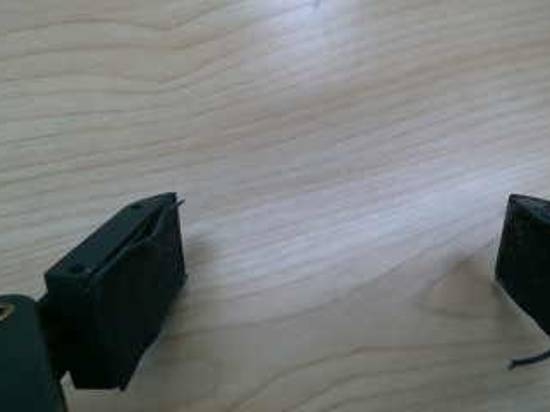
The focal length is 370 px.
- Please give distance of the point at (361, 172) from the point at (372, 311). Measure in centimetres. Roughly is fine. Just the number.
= 4
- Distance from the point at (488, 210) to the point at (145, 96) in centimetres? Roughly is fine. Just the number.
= 12
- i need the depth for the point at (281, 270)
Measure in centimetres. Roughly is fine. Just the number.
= 11
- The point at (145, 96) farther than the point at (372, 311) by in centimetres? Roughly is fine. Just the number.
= 3
